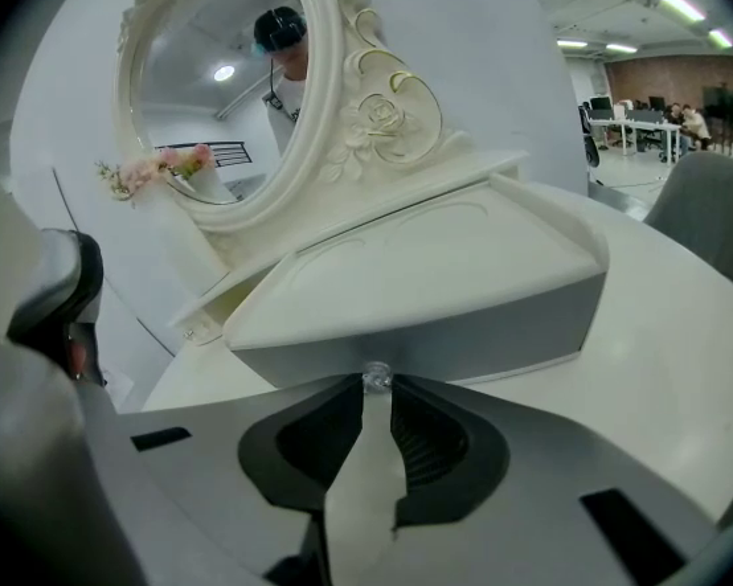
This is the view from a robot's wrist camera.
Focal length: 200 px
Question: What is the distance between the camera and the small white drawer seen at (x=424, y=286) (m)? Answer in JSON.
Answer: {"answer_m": 0.096}

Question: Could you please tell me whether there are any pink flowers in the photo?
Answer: Yes, there are pink flowers near the lower left of the mirror.

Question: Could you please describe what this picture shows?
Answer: A gripper is positioned at the knob of a white drawer beneath an ornate mirror, with an office area in the background.

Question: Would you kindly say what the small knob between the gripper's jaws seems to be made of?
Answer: The knob seems to be made of clear glass or plastic.

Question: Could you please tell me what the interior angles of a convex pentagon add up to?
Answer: 540 degrees

